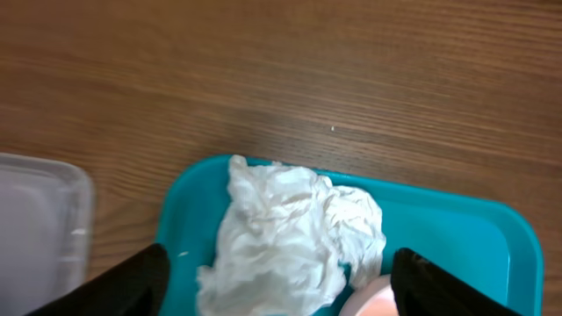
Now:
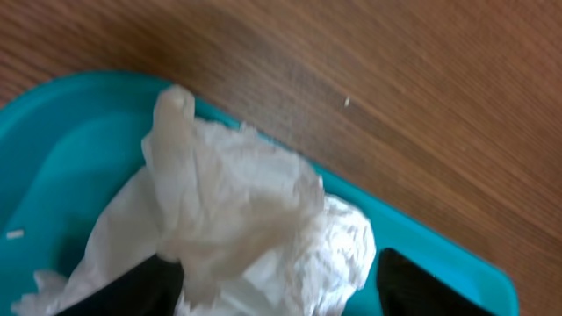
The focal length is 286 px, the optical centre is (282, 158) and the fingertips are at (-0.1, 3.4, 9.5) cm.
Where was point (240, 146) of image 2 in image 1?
[272, 172]
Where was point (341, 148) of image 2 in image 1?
[339, 156]
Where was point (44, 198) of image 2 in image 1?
[190, 233]
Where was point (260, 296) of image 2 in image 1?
[313, 252]
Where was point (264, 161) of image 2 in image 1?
[287, 175]
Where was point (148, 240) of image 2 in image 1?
[242, 232]
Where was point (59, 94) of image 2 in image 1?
[185, 179]
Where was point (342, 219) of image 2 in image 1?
[350, 196]
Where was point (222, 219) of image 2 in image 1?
[273, 205]
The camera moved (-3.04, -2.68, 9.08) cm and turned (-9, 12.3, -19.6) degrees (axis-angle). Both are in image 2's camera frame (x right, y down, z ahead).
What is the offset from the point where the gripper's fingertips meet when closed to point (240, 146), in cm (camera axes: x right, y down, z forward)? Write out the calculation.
Match in image 1: (272, 172)
Lens distortion: small
Corrected for the turn = (272, 172) rotated by (9, -12.3, 19.6) degrees = (213, 112)
Shift in y = 112 - 146 = -34 px
Pixels from centre = 112 - 158 = -46 px
Depth = (focal length × move down - pixels from centre × move ahead) / shift = (286 × (-2.68) - (-46) × 9.08) / (-34) = (-766.48 - (-417.68)) / (-34) = -348.8 / (-34) = 10.3 cm
Right of the camera = (x - centre x) × depth / focal length = (240 - 282) × 10.3 / 286 = -1.5 cm
Down from the camera = (y - centre y) × depth / focal length = (146 - 158) × 10.3 / 286 = -0.4 cm
From the fingertips = (right, down, depth) - fingertips = (-1.5, -0.4, 10.3) - (-0.1, 3.4, 9.5) = (-1.4, -3.8, 0.8) cm
Is that point where the fingertips would close? no
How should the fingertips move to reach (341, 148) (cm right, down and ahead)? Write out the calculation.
Match in image 1: (339, 156)
Lens distortion: small
Corrected for the turn = (339, 156) rotated by (9, -12.3, 19.6) degrees = (283, 121)
Shift in x = 283 - 341 = -58 px
Pixels from centre = 283 - 282 = 1 px
Depth = (focal length × move right - pixels from centre × move ahead) / shift = (286 × (-3.04) - 1 × 9.08) / (-58) = (-869.44 - 9.08) / (-58) = -878.52 / (-58) = 15.1 cm
Right of the camera = (x - centre x) × depth / focal length = (341 - 282) × 15.1 / 286 = 3.1 cm
Down from the camera = (y - centre y) × depth / focal length = (148 - 158) × 15.1 / 286 = -0.5 cm
From the fingertips = (right, down, depth) - fingertips = (3.1, -0.5, 15.1) - (-0.1, 3.4, 9.5) = (3.2, -3.9, 5.6) cm
Is that point where the fingertips would close? no
